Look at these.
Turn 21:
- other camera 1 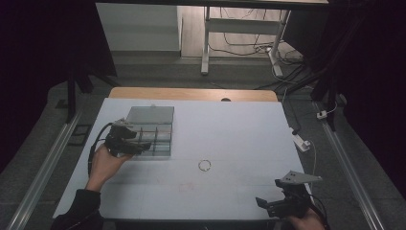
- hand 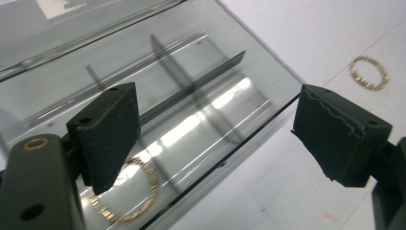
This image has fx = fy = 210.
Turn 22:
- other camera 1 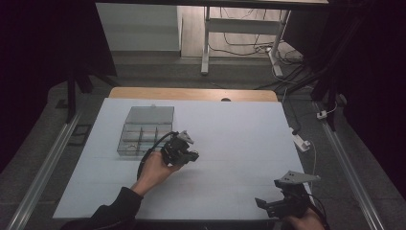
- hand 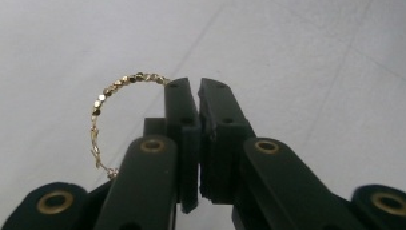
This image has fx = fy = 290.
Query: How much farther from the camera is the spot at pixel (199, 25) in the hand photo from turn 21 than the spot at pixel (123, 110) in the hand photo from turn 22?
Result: 5.5 centimeters
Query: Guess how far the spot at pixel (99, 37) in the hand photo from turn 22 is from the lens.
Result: About 18.1 centimeters
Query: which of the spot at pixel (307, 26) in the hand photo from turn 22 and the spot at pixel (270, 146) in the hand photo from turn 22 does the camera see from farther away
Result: The spot at pixel (307, 26) in the hand photo from turn 22
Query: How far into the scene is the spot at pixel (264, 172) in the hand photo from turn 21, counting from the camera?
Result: About 17.0 centimeters
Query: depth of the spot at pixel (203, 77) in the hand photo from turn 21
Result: About 17.9 centimeters
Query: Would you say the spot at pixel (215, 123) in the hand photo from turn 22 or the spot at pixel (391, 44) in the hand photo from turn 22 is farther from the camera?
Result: The spot at pixel (391, 44) in the hand photo from turn 22
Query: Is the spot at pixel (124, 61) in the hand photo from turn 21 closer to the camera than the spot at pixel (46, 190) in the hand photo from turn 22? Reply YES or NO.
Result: NO
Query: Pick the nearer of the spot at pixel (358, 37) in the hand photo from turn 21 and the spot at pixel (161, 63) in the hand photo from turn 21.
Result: The spot at pixel (161, 63) in the hand photo from turn 21
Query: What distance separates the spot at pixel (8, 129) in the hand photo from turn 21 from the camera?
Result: About 15.5 centimeters
